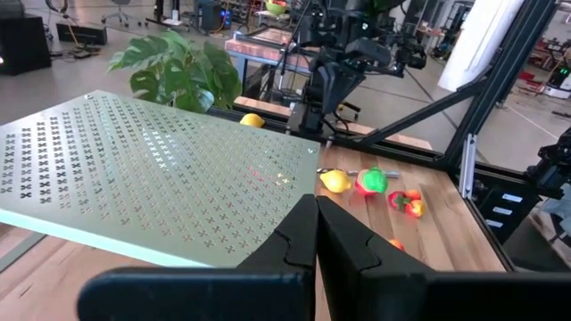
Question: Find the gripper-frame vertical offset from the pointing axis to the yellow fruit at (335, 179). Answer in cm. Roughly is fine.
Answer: 16 centimeters down.

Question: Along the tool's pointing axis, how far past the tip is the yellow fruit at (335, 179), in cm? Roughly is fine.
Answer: 41 centimeters.

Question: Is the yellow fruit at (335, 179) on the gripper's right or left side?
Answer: Right.

